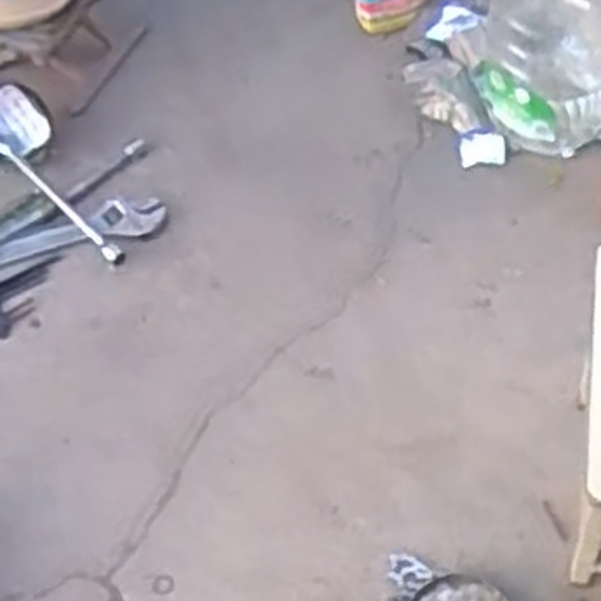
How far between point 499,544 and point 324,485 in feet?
0.86

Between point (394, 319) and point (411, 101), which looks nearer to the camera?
point (394, 319)

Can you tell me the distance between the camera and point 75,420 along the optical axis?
1600 mm

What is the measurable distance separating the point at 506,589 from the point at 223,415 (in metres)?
0.47

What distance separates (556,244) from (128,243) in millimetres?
674

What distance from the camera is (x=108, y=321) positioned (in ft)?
5.55

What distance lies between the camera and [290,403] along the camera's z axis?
1572mm

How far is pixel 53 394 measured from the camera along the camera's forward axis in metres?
1.63

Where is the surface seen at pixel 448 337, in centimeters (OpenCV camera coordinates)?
(22.2, 5.5, 159.1)

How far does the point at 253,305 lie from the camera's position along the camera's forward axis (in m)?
1.69

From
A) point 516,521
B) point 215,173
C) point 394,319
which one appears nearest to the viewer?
point 516,521

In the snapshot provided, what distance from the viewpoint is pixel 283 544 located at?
1.49 metres

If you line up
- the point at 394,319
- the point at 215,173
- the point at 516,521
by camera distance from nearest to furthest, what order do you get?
1. the point at 516,521
2. the point at 394,319
3. the point at 215,173

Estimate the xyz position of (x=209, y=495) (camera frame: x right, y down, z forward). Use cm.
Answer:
(-12.6, 27.6, 152.5)

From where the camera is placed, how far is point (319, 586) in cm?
145.0

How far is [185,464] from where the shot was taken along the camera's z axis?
1.54 meters

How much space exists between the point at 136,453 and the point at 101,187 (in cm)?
48.1

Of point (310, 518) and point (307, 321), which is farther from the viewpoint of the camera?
point (307, 321)

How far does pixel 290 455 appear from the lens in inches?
60.90

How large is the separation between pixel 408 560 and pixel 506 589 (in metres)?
0.14

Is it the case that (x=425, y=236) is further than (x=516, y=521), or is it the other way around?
(x=425, y=236)

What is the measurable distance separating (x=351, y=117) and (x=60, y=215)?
504 millimetres

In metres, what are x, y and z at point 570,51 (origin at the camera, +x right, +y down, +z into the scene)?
(0.439, -0.406, 1.732)
